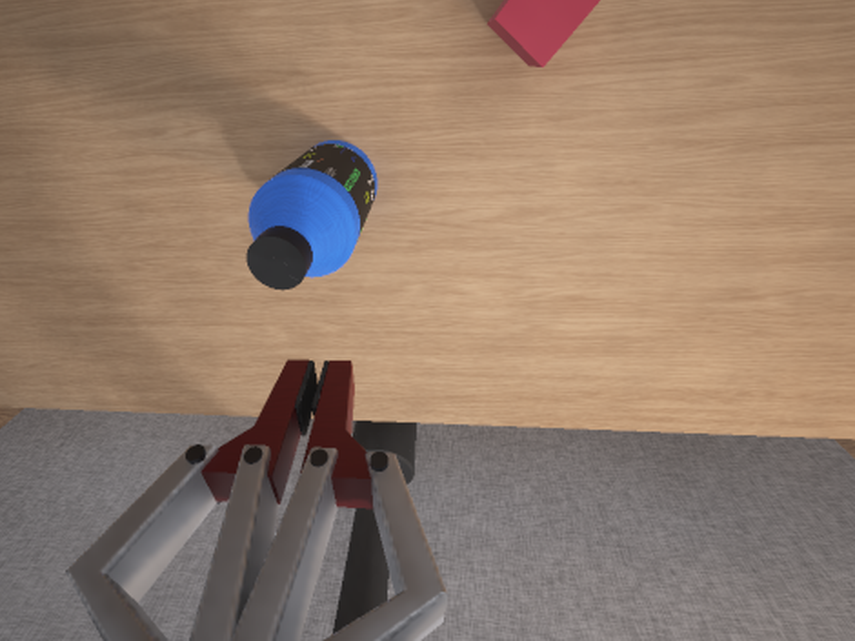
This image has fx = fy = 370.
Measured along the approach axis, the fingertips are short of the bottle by 9cm.
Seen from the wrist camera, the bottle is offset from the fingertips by 2cm to the left.
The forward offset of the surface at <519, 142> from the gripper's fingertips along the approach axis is 20cm.
